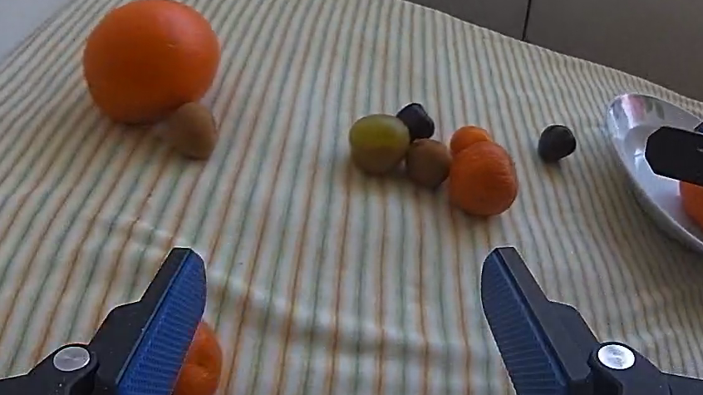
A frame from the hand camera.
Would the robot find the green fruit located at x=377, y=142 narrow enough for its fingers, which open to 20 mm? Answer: No.
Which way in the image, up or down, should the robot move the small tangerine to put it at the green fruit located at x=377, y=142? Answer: Up.
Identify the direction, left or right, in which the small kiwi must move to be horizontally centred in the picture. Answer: Right.
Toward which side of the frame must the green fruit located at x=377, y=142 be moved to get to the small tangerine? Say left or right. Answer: Left.
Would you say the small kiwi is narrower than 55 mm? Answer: Yes.
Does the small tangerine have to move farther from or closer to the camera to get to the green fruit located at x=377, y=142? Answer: Farther.
